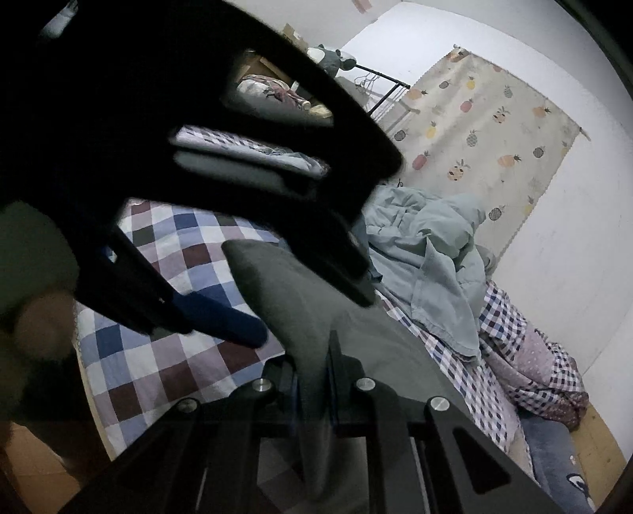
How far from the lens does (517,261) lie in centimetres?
102.3

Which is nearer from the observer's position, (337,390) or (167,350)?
(337,390)

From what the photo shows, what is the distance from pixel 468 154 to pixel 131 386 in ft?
5.674

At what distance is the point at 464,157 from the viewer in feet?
3.871

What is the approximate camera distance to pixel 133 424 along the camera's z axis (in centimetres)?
10.2

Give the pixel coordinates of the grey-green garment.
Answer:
(301, 301)

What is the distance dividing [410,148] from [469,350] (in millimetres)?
1375

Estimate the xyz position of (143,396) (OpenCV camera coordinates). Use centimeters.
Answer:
(-11.1, 8.1, 11.7)

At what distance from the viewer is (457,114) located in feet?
3.790

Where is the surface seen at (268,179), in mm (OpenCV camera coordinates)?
(-12, -25, 60)

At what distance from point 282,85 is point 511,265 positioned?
5.366 ft

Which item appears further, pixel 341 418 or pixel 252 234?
pixel 252 234

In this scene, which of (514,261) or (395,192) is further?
(514,261)

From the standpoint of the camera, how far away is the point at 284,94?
103.9 cm

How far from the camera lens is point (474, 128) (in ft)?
3.628

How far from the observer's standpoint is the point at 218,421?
0.205 ft

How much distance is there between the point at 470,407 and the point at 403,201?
0.737m

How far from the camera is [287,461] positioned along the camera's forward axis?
0.382 ft
